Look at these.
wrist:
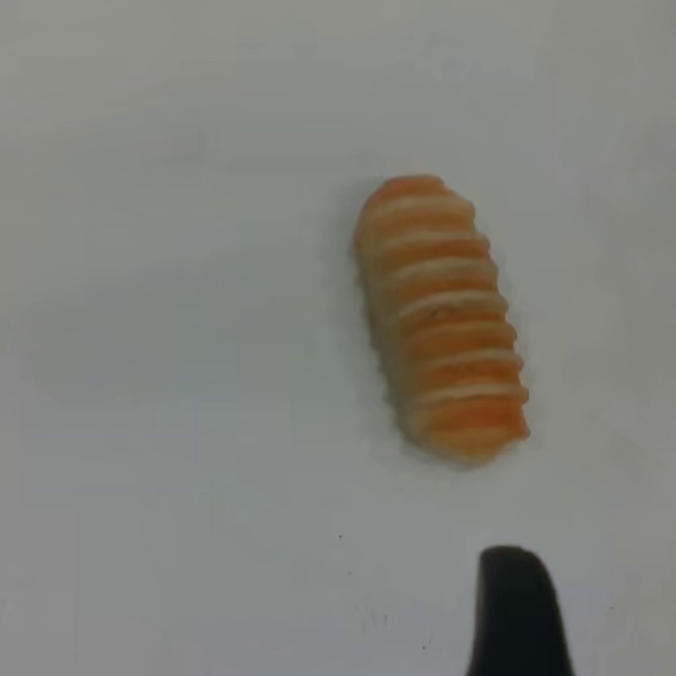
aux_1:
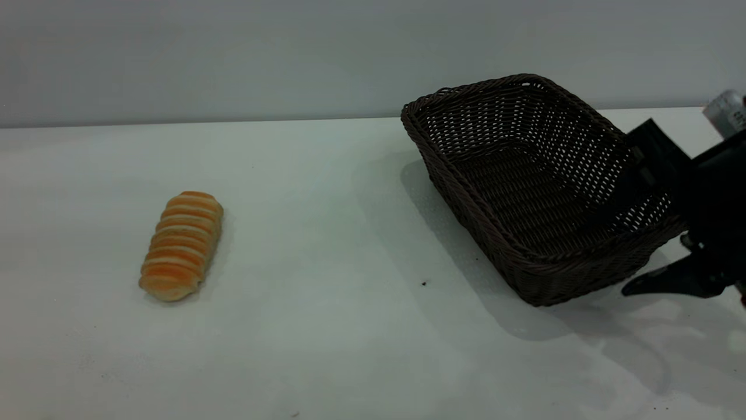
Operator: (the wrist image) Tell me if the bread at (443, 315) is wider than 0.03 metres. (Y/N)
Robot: Y.
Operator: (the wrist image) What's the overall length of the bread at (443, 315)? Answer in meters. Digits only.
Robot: 0.148
